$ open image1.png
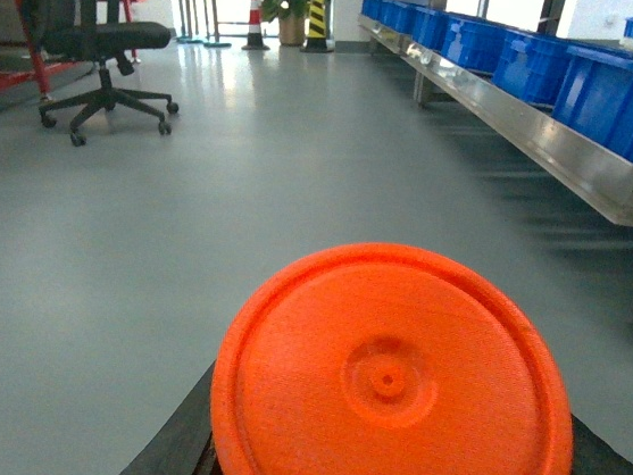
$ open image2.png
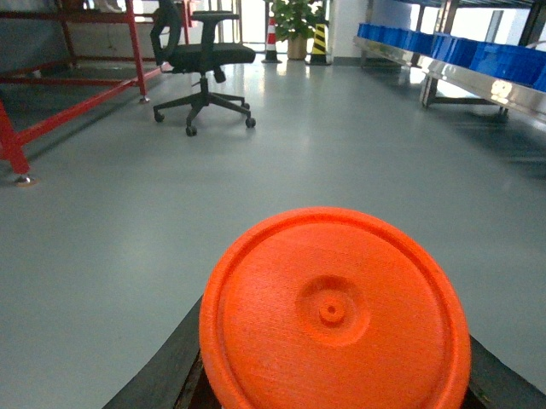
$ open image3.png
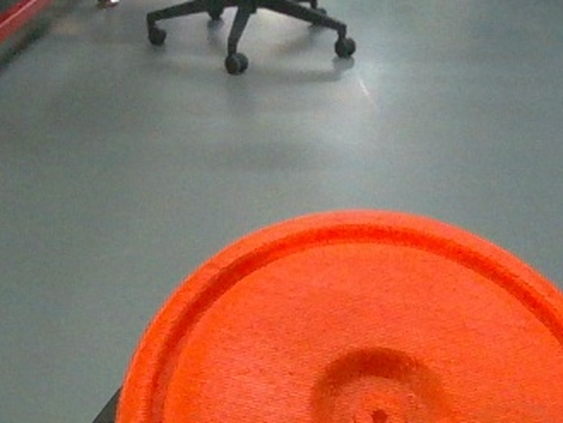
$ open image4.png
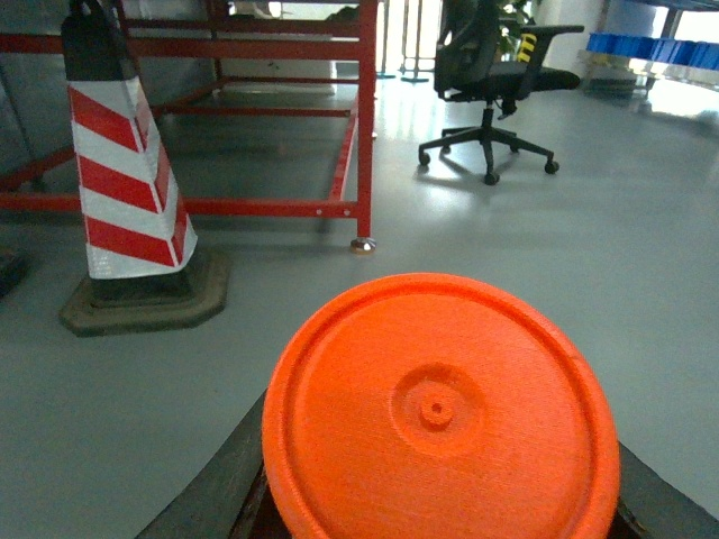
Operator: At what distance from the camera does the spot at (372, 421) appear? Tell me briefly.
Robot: 6.4 cm from the camera.
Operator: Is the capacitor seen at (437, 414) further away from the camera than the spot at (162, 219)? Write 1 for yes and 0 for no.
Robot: 0
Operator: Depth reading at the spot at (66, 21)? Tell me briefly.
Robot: About 86.7 cm.
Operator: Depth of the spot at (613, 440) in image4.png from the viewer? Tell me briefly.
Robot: 6.3 cm, roughly.
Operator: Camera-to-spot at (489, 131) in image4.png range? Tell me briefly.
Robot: It's roughly 208.6 cm from the lens.
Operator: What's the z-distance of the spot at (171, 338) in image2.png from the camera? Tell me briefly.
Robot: Maybe 7.4 cm.
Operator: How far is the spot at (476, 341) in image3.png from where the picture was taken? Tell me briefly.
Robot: I'd estimate 6.6 cm.
